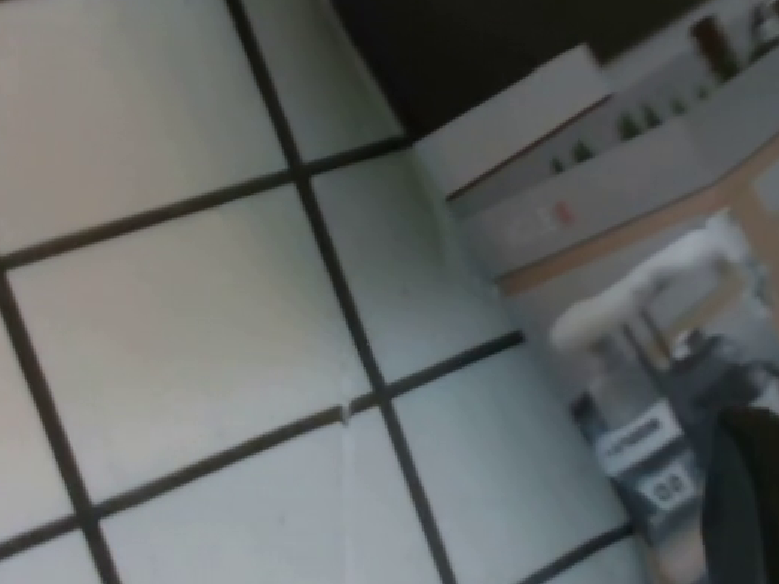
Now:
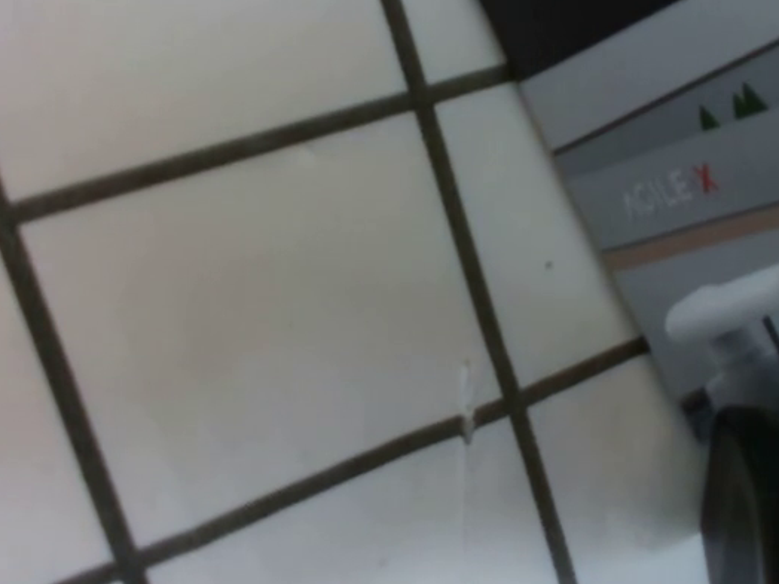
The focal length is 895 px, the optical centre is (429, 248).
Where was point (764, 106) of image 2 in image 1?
[592, 154]
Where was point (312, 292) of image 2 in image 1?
[263, 304]
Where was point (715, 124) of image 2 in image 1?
[562, 169]
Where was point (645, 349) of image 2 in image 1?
[521, 345]
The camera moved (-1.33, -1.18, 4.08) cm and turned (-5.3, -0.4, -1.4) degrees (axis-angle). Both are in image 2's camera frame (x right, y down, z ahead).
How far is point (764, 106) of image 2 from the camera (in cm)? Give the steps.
Same point in image 1: (592, 154)
Lens distortion: small
Corrected for the turn = (592, 154) rotated by (5.3, 0.4, 1.4) degrees = (604, 73)
Disparity in x = 604 - 764 = -160 px
Pixels from centre = 604 - 429 = 175 px
Depth = (focal length × move right - pixels from centre × move ahead) / disparity = (895 × (-1.33) - 175 × 4.08) / (-160) = (-1190.35 - 714) / (-160) = -1904.35 / (-160) = 11.9 cm
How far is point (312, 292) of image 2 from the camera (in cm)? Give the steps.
Same point in image 1: (263, 304)
Lens distortion: small
Corrected for the turn = (263, 304) rotated by (5.3, 0.4, 1.4) degrees = (269, 217)
Disparity in y = 217 - 292 = -75 px
Pixels from centre = 217 - 248 = -31 px
Depth = (focal length × move down - pixels from centre × move ahead) / disparity = (895 × (-1.18) - (-31) × 4.08) / (-75) = (-1056.1 - (-126.48)) / (-75) = -929.62 / (-75) = 12.4 cm
